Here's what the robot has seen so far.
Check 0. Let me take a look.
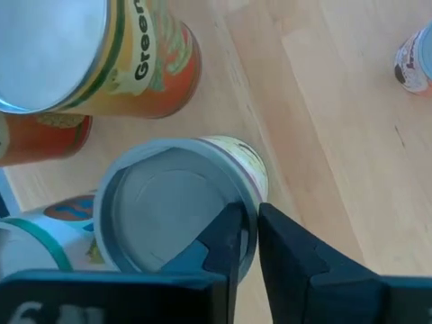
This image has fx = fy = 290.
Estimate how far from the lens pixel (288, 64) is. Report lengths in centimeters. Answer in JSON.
{"value_cm": 31.0}
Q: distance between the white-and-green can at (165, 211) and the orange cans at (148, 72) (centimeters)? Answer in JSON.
{"value_cm": 6.0}
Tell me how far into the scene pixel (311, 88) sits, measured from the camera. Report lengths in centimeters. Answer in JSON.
{"value_cm": 30.8}
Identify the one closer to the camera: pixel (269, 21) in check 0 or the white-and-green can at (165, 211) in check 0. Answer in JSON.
{"value": "white-and-green can at (165, 211) in check 0"}
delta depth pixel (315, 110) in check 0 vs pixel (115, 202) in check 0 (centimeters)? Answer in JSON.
{"value_cm": 18.2}
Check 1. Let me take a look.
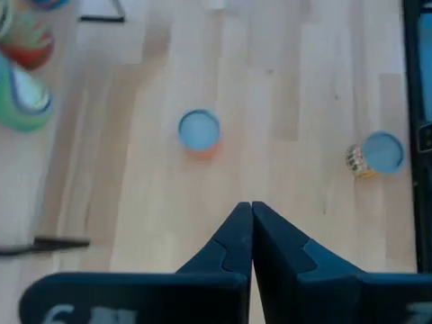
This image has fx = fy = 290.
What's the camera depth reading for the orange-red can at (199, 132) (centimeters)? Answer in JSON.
{"value_cm": 44.1}
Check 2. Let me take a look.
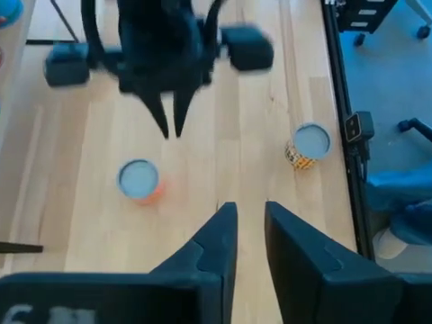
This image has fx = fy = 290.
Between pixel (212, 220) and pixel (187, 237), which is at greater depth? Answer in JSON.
{"value": "pixel (187, 237)"}
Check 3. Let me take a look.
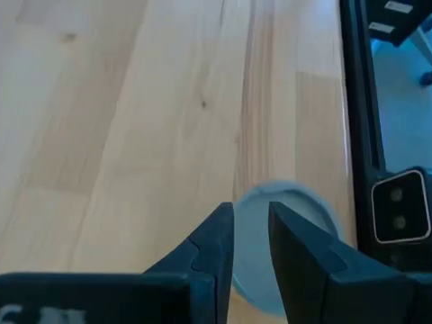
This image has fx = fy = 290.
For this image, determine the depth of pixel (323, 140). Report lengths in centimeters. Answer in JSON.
{"value_cm": 24.6}
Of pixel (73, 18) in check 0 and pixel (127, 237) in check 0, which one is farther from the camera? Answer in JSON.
{"value": "pixel (127, 237) in check 0"}
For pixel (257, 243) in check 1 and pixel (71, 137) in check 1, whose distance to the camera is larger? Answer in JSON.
{"value": "pixel (71, 137) in check 1"}
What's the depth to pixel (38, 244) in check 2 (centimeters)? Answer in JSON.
{"value_cm": 46.9}
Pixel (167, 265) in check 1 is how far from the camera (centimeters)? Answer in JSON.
{"value_cm": 45.1}
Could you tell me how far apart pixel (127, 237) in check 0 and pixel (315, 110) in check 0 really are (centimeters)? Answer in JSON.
{"value_cm": 24.8}
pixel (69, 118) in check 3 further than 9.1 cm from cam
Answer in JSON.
{"value": true}
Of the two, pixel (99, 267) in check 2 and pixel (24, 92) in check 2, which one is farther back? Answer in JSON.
{"value": "pixel (24, 92) in check 2"}
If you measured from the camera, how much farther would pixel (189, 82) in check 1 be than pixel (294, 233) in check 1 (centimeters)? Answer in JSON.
{"value_cm": 43.7}
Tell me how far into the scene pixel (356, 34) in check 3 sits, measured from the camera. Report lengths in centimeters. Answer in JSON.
{"value_cm": 29.9}
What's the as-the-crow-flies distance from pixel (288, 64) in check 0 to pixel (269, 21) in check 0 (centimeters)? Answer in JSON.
{"value_cm": 5.0}
